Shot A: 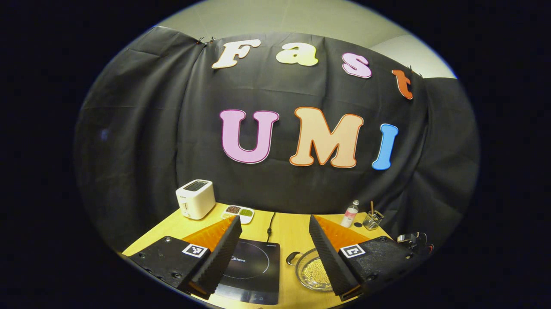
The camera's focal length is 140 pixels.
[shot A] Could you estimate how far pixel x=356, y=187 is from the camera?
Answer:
650 millimetres
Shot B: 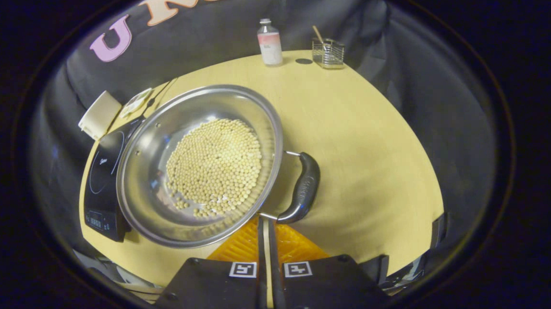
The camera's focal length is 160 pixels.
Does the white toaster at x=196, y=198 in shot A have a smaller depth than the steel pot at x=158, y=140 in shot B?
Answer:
no
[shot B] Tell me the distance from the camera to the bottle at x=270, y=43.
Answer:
321 millimetres
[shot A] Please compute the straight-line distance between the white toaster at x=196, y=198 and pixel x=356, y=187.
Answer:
797 millimetres
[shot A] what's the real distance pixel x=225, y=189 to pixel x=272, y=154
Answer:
345 millimetres
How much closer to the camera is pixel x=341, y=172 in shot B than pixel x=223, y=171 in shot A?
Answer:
477 millimetres
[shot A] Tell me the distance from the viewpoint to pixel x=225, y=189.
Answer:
705 millimetres
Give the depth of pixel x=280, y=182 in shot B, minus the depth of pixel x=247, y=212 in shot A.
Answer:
-437 millimetres
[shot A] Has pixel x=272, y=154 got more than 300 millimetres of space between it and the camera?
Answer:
yes
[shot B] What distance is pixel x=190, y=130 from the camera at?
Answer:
266 millimetres
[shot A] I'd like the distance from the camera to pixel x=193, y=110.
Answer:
646 millimetres
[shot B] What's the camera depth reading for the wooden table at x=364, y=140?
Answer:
240 millimetres
